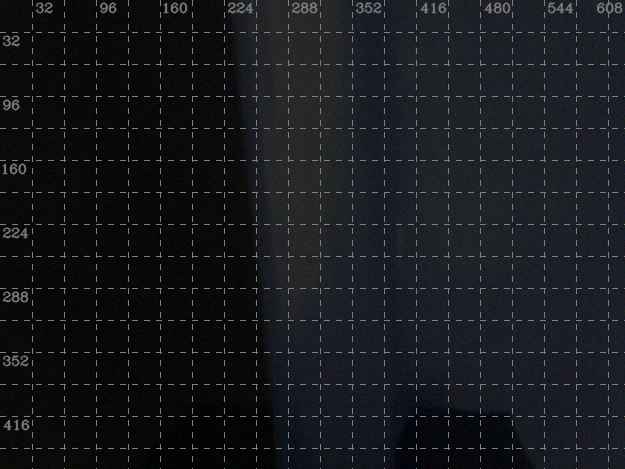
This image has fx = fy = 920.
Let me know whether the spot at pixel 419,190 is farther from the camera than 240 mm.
nope
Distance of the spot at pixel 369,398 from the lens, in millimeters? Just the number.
102
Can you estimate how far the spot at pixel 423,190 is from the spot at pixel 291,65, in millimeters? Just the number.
46
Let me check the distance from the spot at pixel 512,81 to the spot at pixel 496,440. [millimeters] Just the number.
56
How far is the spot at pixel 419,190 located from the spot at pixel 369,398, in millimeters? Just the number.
44
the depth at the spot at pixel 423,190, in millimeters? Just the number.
137
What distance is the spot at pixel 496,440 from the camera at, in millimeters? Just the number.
101
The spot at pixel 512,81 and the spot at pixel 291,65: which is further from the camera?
spot at pixel 512,81
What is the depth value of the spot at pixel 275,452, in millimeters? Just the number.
98
